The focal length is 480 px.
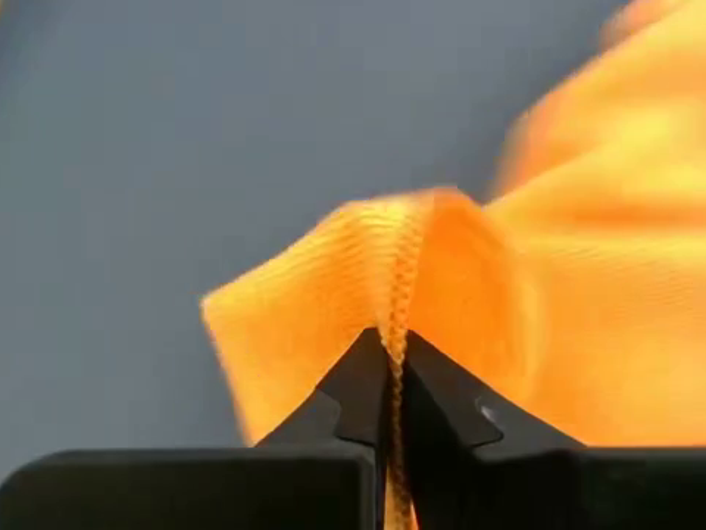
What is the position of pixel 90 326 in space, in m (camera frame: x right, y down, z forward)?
(-0.103, 0.024, 0.184)

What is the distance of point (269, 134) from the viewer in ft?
0.65

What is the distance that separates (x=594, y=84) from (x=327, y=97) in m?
0.10

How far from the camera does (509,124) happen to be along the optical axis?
0.20m

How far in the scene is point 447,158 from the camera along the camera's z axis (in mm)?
196

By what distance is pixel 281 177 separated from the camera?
194 mm

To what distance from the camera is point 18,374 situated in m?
0.18

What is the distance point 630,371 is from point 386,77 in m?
0.14

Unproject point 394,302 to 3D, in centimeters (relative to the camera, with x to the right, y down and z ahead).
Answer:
(0.8, 0.8, 9.7)

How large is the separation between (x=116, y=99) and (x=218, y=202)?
0.207ft

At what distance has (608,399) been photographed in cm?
15.0

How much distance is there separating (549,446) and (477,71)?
17.8cm

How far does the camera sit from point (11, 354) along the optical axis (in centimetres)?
18.2

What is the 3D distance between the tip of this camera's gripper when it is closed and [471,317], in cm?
3.2

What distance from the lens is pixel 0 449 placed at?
6.91 inches

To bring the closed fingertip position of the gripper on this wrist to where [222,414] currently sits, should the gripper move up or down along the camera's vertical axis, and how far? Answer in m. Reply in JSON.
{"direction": "down", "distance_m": 0.036}

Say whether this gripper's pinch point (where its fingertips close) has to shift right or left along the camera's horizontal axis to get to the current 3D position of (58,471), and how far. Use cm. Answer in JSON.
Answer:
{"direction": "left", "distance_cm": 3.0}

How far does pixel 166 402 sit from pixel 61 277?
0.07m

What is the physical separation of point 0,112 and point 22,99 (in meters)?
0.01

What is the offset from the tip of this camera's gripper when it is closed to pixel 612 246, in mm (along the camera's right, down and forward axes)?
(77, -26, 47)

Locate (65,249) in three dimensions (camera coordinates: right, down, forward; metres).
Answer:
(-0.116, -0.006, 0.189)

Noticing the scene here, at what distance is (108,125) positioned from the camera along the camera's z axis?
0.20 m
